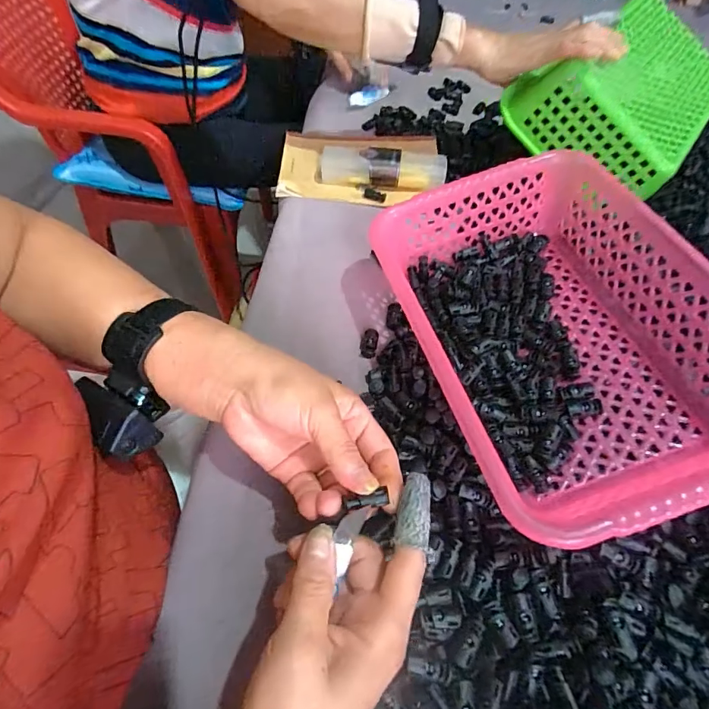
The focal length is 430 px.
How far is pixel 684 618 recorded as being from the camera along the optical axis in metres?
0.281

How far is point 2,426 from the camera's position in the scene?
0.588 ft

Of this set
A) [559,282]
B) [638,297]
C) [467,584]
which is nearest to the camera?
[467,584]

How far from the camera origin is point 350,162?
0.549 meters

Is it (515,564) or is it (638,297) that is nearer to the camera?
(515,564)

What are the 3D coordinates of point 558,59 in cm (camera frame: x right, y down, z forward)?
(21.6, -31.2, 45.9)

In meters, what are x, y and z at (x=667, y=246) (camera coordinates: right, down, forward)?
(0.243, -0.084, 0.337)

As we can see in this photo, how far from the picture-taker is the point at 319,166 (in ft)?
1.840

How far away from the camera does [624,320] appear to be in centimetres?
38.6

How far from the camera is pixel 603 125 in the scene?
458mm

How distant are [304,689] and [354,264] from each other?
14.46 inches

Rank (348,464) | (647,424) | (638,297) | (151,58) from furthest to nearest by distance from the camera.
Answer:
1. (151,58)
2. (638,297)
3. (647,424)
4. (348,464)

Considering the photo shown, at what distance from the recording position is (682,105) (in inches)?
19.32

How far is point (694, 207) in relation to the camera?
0.481m

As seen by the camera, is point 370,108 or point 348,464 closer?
point 348,464

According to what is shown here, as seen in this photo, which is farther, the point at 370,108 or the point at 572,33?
the point at 370,108

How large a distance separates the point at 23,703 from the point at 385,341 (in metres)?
0.325

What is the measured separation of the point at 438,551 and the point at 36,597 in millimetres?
223

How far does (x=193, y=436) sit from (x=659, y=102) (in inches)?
23.94

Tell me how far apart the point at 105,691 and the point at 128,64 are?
787mm

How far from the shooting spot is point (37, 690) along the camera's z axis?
0.170 metres

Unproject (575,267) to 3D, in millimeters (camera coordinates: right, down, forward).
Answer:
(215, -85, 422)

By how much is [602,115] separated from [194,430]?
52.7cm
